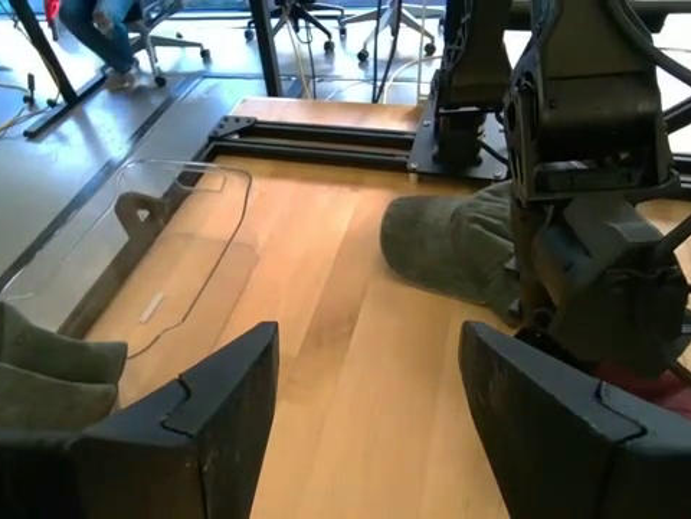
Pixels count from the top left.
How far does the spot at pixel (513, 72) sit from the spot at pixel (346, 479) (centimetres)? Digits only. 33
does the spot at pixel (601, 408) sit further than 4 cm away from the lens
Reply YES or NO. YES.
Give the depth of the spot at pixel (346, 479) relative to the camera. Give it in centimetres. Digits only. 38
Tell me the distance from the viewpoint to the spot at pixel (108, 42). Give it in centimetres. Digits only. 255
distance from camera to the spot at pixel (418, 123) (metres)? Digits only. 0.72
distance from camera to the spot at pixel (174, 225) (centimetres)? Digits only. 61
